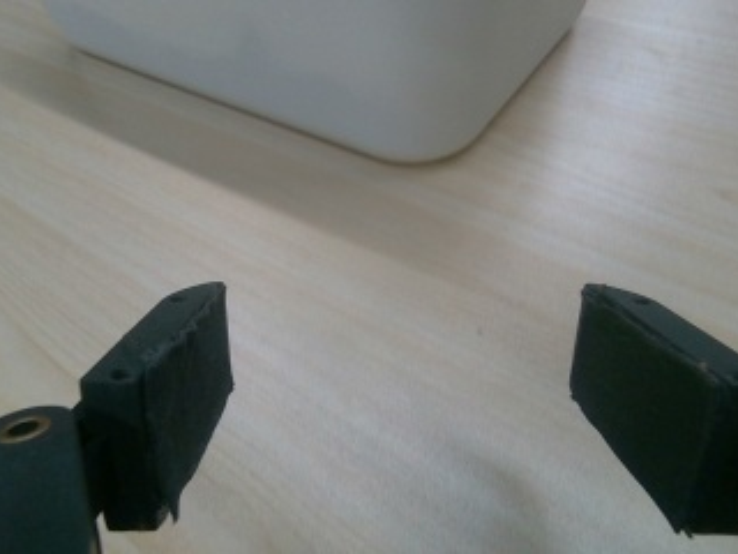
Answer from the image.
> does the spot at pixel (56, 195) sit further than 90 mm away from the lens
Yes.
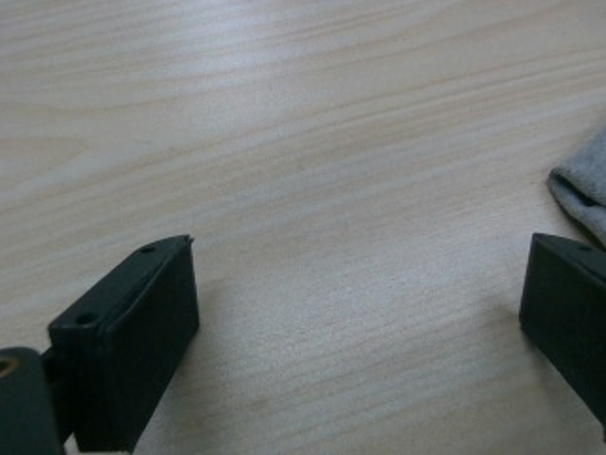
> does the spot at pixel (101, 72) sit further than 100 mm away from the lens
Yes.
